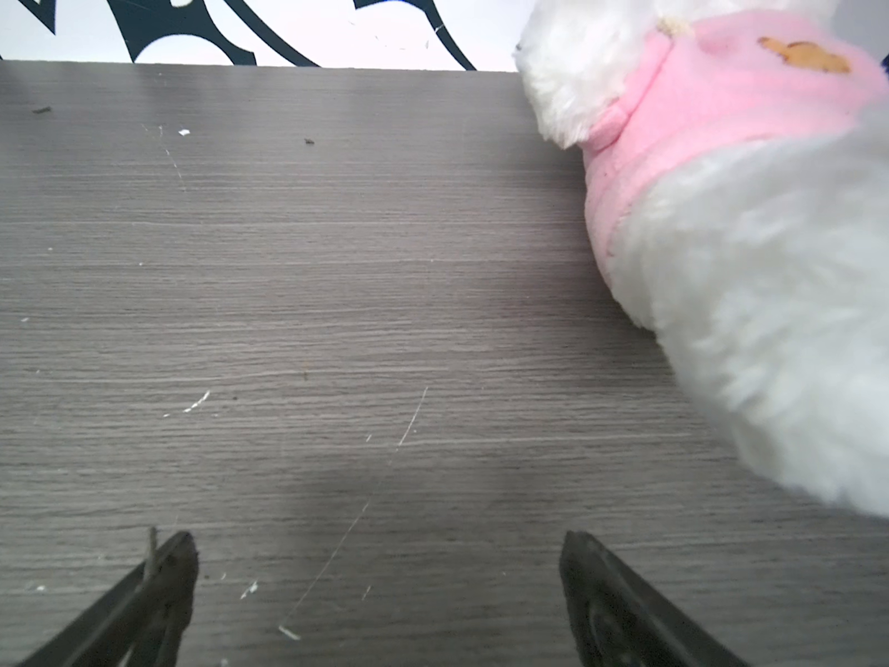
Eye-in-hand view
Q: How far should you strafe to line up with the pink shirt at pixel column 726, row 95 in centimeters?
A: 11.1 to the right
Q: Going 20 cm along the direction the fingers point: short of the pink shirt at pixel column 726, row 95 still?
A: no
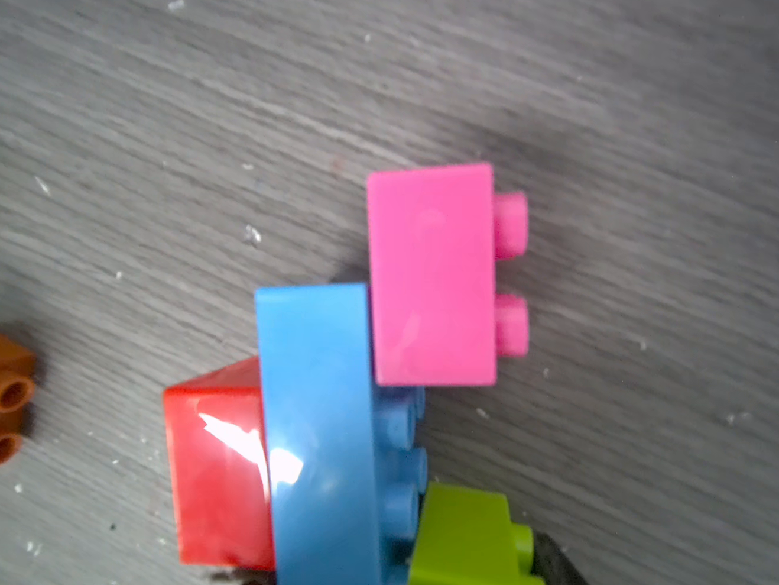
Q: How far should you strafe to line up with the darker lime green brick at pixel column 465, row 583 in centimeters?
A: 0.5 to the right
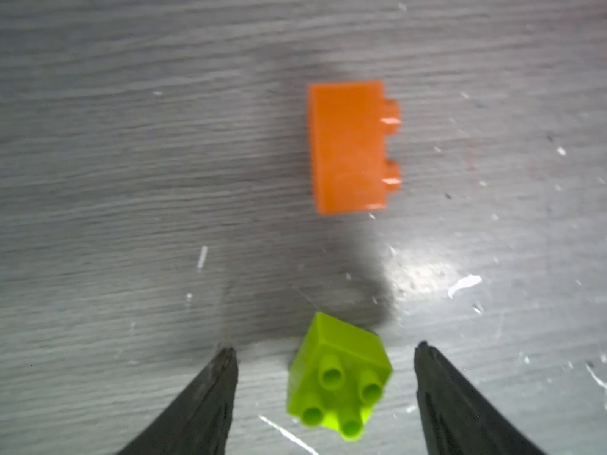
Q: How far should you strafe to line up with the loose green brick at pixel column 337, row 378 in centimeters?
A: 0.4 to the right
